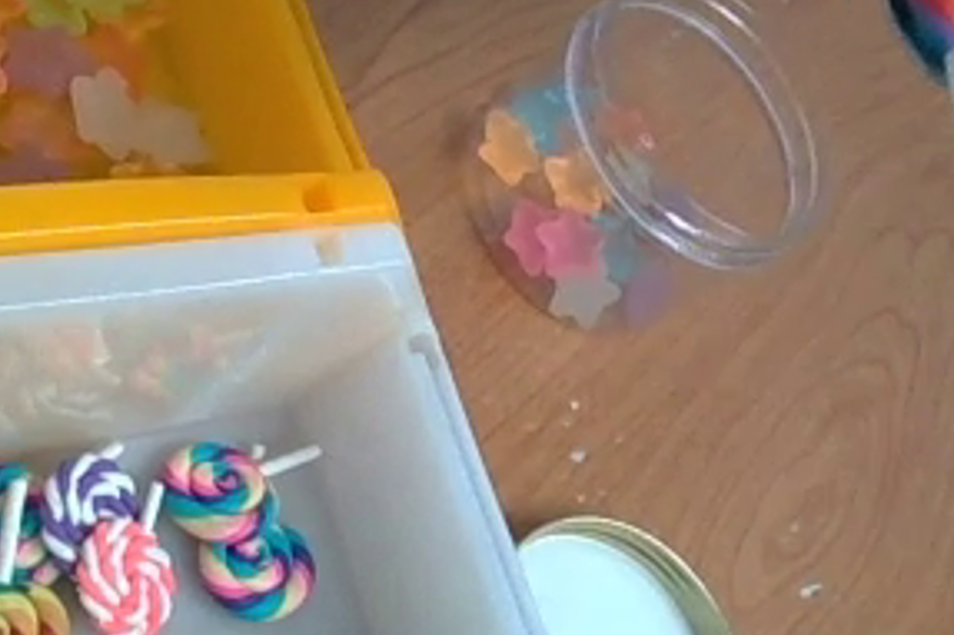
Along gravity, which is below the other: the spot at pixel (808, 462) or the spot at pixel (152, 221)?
the spot at pixel (808, 462)
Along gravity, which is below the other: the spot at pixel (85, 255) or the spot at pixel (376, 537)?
the spot at pixel (376, 537)
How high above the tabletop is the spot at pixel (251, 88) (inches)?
roughly 1.2 in
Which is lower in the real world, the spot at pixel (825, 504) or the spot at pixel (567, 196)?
the spot at pixel (825, 504)
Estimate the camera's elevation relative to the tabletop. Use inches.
roughly 10.1 in
